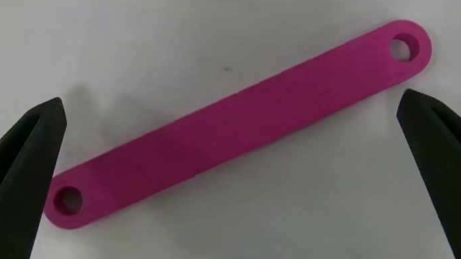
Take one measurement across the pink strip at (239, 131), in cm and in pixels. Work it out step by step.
True size ≈ 1.8 cm
Opposite edges: (225, 98), (249, 151)
Size in pixels = √((249 − 225)² + (151 − 98)²) = 58 px
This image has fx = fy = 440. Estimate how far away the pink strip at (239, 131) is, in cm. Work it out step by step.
Distance from the camera = focal length × true size ÷ size in pixels = 440 × 1.8 ÷ 58 = 13.7 cm
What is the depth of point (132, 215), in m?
0.14
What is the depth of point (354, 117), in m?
0.14
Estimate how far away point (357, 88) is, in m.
0.13
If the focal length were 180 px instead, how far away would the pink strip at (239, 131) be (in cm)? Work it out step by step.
Distance from the camera = focal length × true size ÷ size in pixels = 180 × 1.8 ÷ 58 = 5.6 cm
